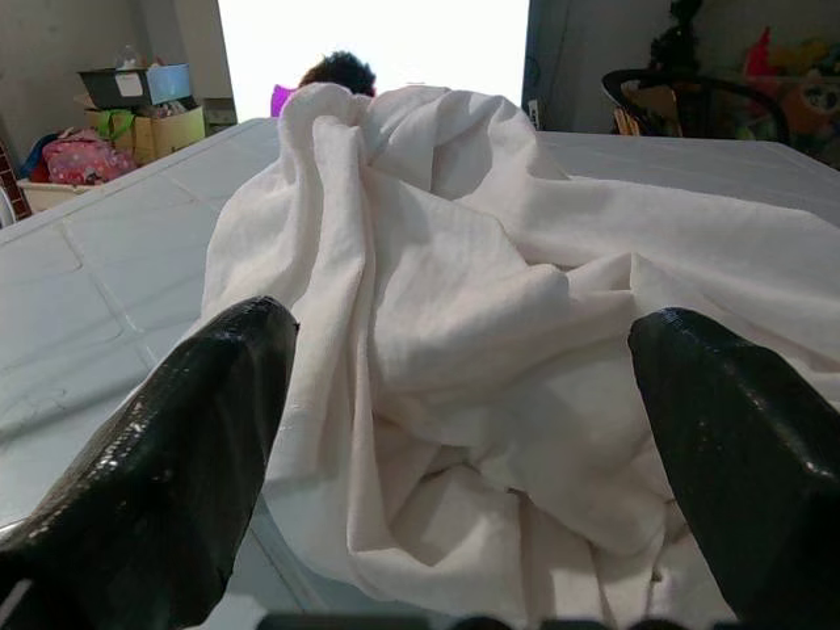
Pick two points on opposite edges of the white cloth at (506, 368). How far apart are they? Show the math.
True span ≈ 14.3 cm
Endpoints: (417, 604), (578, 179)
Span in the image = √((578 − 417)² + (604 − 179)²) = 454 px
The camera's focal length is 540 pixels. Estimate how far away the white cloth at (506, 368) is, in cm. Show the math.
Depth = focal length × true span / span in the image = 540 × 14.3 / 454 = 17.0 cm
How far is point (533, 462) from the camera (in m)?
0.15
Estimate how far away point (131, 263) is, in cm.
37.5
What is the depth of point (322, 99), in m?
0.22
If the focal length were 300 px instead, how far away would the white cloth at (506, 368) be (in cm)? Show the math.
Depth = focal length × true span / span in the image = 300 × 14.3 / 454 = 9.4 cm
